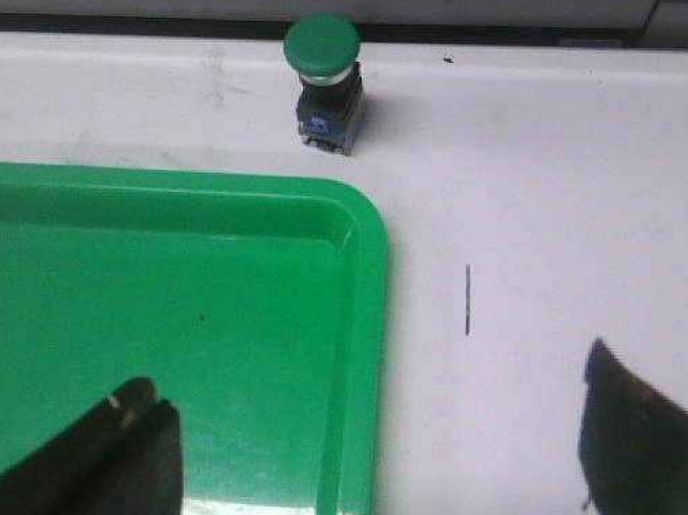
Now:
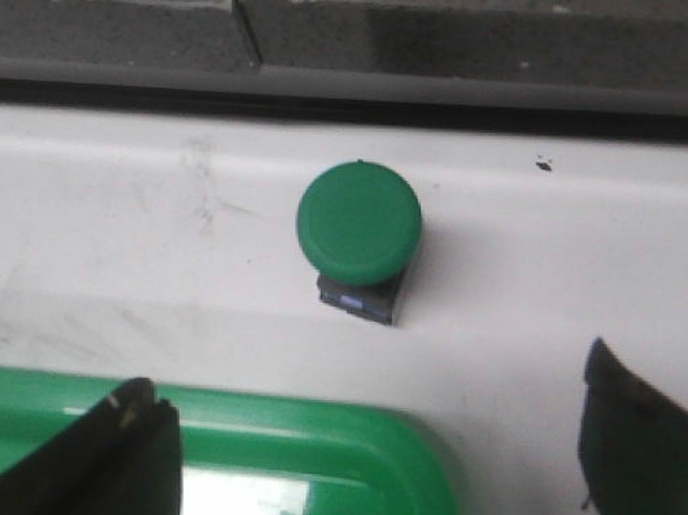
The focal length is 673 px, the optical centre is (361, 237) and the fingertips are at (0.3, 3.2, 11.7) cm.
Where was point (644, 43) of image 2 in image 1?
out of view
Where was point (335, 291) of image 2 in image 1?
[307, 115]
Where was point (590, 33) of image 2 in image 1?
out of view
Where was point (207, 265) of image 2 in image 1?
[220, 124]
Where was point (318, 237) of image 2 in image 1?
[296, 49]
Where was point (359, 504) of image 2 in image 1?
[325, 257]
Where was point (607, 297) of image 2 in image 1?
[491, 136]
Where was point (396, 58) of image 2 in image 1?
out of view
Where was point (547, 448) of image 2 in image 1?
[448, 220]
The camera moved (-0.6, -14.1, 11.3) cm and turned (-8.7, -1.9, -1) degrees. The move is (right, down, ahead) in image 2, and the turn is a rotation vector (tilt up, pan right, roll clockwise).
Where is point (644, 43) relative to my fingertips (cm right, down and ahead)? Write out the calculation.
Match in image 1: out of view, so can't triangulate
Estimated depth ≈ 20.7 cm
Right of the camera = (x - centre x) · depth / focal length = (644 - 361) · 20.7 / 673 = 8.7 cm
Down from the camera = (y - centre y) · depth / focal length = (43 - 237) · 20.7 / 673 = -6.0 cm
From the fingertips = (right, down, depth) - fingertips = (8.7, -6.0, 20.7) - (0.3, 3.2, 11.7) = (8.4, -9.2, 9.0) cm
Between the fingers? no
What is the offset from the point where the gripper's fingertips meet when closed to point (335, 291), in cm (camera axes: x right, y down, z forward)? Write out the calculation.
Match in image 1: (307, 115)
Lens distortion: small
Without the rotation = (307, 115) rotated by (8.7, 1.9, 1) degrees = (331, 5)
Parallax in y = 5 - 291 = -286 px
Pixels from centre = 5 - 237 = -232 px
Depth = (focal length · move down - pixels from centre · move ahead) / parallax = (673 · (-14.1) - (-232) · 11.3) / (-286) = (-9489.3 - (-2621.6)) / (-286) = -6867.7 / (-286) = 24.0 cm
Right of the camera = (x - centre x) · depth / focal length = (335 - 361) · 24.0 / 673 = -0.9 cm
Down from the camera = (y - centre y) · depth / focal length = (291 - 237) · 24.0 / 673 = 1.9 cm
From the fingertips = (right, down, depth) - fingertips = (-0.9, 1.9, 24.0) - (0.3, 3.2, 11.7) = (-1.2, -1.3, 12.3) cm
Between the fingers? no
